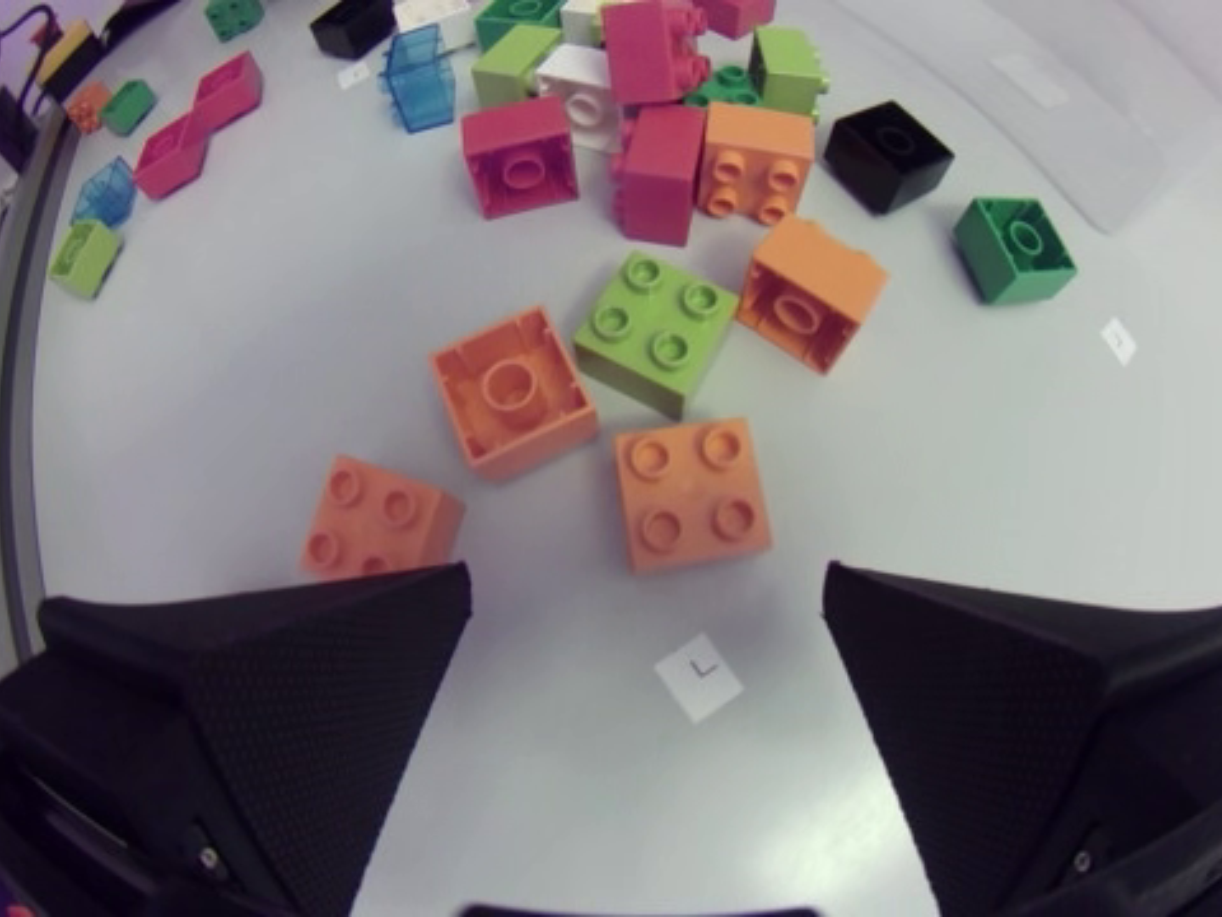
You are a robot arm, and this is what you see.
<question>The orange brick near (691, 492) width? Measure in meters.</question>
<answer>0.032 meters</answer>
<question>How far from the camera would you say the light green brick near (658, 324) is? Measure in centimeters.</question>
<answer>14.1 centimeters</answer>
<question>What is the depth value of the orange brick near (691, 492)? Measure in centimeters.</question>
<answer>12.7 centimeters</answer>
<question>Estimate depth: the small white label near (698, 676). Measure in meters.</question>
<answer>0.132 meters</answer>
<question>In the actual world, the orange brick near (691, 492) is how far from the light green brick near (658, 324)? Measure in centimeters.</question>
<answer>4.3 centimeters</answer>
